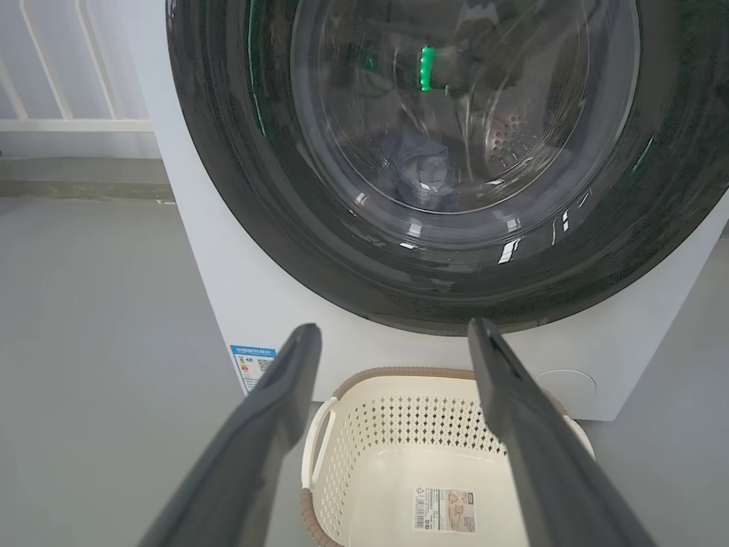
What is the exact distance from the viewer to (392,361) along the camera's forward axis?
49.8 centimetres

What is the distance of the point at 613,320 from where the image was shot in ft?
1.31

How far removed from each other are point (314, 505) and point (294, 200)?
28.7cm

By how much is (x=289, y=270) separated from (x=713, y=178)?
1.279 ft

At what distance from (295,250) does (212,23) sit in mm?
201

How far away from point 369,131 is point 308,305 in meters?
0.22

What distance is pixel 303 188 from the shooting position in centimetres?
37.0

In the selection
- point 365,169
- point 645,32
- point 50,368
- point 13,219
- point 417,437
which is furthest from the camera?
point 13,219

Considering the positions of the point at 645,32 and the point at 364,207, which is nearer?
the point at 645,32

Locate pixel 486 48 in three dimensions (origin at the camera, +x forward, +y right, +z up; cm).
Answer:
(29.9, 10.3, 19.2)

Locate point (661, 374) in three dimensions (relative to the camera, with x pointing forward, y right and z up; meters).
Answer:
(0.589, 0.516, -0.177)

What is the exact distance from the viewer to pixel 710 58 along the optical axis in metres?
0.23

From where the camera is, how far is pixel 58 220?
1146 millimetres

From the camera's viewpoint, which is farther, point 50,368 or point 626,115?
point 50,368

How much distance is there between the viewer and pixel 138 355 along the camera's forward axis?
697 mm

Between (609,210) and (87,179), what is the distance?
1.38m

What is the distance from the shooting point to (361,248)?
384 mm

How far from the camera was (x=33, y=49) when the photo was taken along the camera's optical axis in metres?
1.05

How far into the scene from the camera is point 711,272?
836 millimetres

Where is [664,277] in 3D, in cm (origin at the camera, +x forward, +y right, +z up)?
(35.8, 31.8, -0.5)

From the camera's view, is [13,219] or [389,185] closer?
[389,185]

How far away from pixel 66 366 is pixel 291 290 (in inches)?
19.65

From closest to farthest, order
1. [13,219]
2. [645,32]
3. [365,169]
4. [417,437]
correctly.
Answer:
[645,32]
[365,169]
[417,437]
[13,219]
